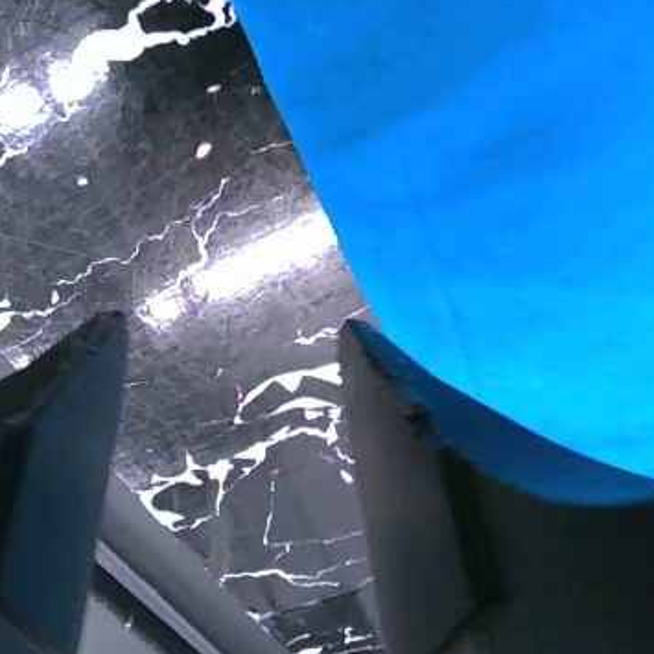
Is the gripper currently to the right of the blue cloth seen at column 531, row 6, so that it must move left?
Nope

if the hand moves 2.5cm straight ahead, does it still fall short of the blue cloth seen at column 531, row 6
Yep

